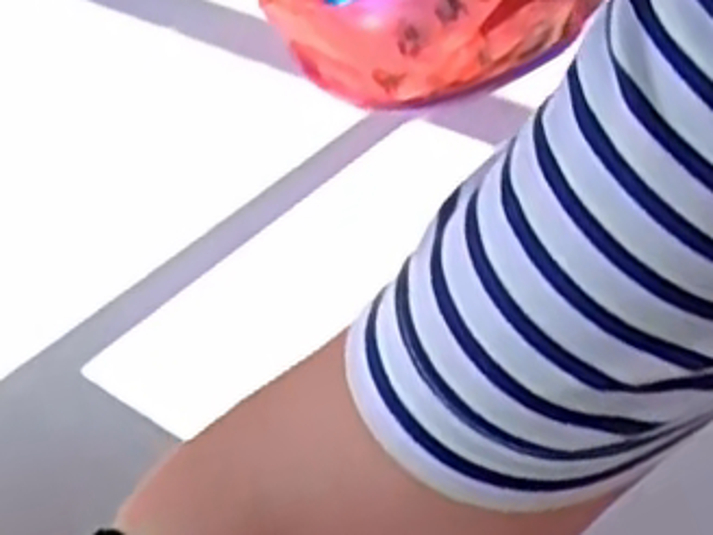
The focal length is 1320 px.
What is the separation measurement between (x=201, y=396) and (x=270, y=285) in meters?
0.150

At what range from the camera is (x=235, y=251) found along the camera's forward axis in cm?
147.5

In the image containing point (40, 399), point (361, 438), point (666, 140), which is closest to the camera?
point (666, 140)

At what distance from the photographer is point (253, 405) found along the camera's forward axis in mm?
311

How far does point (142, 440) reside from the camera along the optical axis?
1.382 metres

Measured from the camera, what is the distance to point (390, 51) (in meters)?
1.544

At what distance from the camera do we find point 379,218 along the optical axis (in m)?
1.624

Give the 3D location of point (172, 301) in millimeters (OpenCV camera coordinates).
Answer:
(-195, 35, 1427)

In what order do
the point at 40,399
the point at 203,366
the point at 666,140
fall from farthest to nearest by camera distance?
1. the point at 203,366
2. the point at 40,399
3. the point at 666,140

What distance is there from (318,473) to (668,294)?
0.298 feet

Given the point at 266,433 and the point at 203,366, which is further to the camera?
the point at 203,366

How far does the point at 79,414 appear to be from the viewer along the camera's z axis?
53.58 inches

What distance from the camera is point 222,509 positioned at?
11.58 inches

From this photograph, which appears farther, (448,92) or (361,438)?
(448,92)

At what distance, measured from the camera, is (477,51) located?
1.570m

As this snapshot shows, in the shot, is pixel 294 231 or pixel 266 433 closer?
pixel 266 433

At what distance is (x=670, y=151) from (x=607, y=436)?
63 millimetres

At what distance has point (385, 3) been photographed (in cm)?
152.8

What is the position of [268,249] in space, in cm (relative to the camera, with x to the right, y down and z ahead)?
(-10.0, -2.1, 151.4)

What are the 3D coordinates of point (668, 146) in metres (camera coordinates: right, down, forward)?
(0.056, -0.022, 0.236)

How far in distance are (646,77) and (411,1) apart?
1.324 meters

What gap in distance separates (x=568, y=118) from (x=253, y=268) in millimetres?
1258

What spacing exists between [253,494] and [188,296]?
115.0 cm
